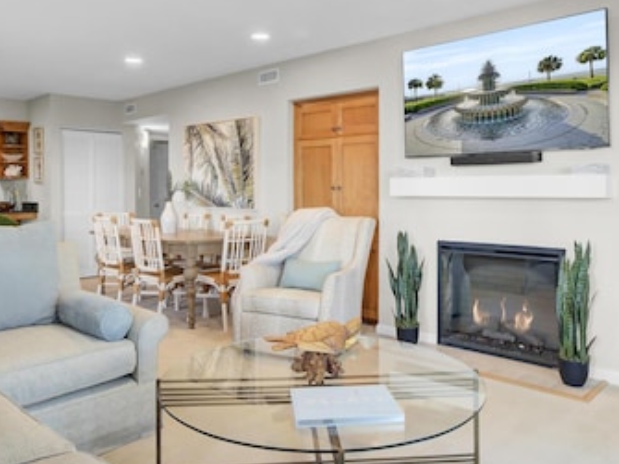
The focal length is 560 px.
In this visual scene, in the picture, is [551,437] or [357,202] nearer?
[551,437]

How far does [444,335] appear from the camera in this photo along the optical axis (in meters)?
4.15

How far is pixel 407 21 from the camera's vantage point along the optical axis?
3909 mm

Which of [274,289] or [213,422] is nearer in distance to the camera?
[213,422]

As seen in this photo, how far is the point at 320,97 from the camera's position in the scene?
4949mm

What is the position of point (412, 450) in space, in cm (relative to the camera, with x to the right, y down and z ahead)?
(45, 94, 251)

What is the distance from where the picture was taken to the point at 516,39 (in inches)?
142

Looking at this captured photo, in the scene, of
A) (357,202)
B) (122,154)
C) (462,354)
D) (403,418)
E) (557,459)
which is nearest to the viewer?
(403,418)

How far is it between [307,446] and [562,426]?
1.68m

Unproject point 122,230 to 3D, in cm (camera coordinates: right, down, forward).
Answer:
(-172, -3, 524)

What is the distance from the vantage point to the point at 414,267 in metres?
4.17

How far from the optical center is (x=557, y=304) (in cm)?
343

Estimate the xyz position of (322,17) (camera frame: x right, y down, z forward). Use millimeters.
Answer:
(93, -1500, 3842)

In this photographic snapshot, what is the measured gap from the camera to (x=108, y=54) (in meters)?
4.92

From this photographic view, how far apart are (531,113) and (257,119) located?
271 cm

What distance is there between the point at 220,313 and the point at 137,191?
3.35 metres

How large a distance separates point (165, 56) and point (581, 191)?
142 inches

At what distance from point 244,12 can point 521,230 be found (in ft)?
7.72

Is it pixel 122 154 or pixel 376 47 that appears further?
pixel 122 154

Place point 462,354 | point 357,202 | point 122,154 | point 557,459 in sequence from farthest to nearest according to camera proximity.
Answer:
point 122,154
point 357,202
point 462,354
point 557,459

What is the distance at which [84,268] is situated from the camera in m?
7.25

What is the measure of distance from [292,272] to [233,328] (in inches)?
25.5

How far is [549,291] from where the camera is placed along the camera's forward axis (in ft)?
12.1
